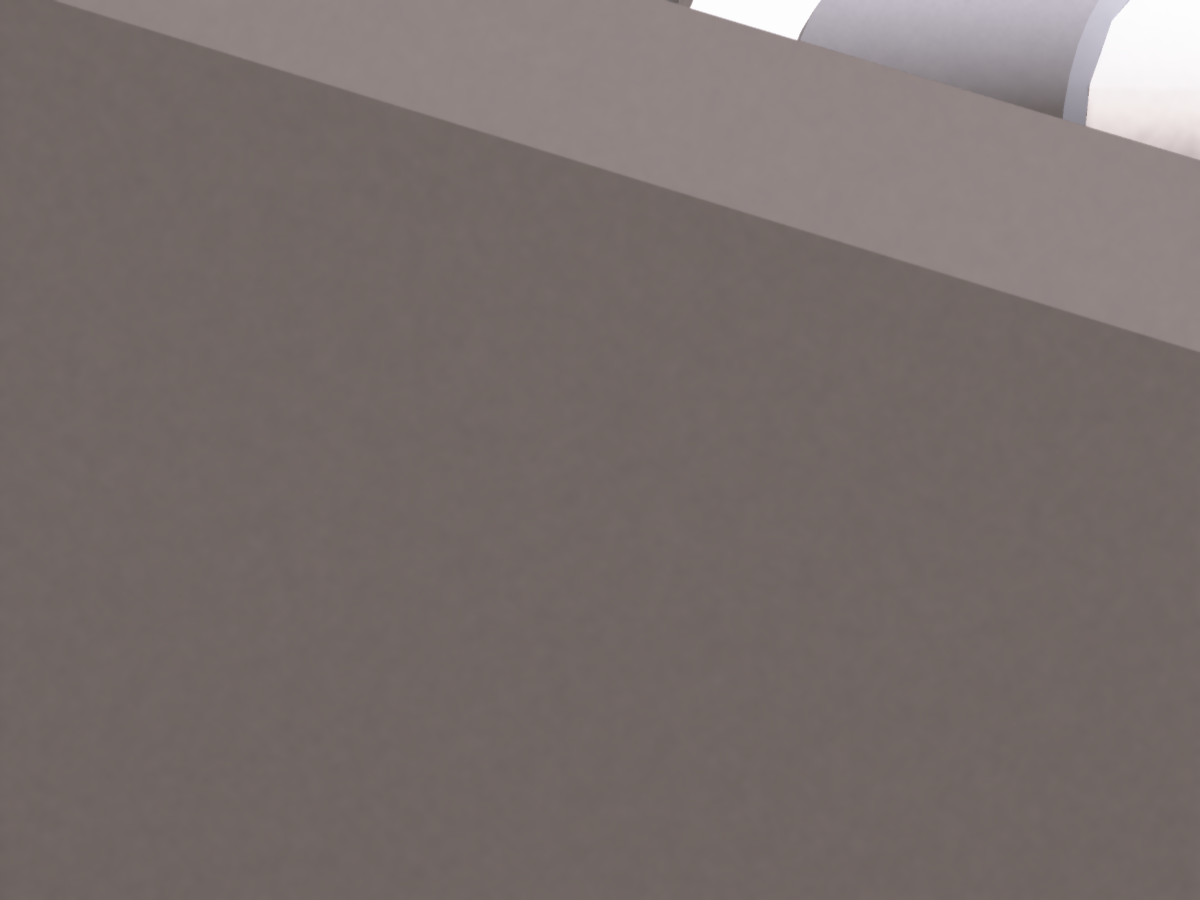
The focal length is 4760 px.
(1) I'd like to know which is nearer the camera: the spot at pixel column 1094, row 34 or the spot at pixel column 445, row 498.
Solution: the spot at pixel column 445, row 498
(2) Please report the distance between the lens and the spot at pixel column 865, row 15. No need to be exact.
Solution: roughly 88cm
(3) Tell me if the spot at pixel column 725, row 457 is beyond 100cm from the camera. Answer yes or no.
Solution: no
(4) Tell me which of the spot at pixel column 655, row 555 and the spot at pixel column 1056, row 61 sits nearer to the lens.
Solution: the spot at pixel column 655, row 555
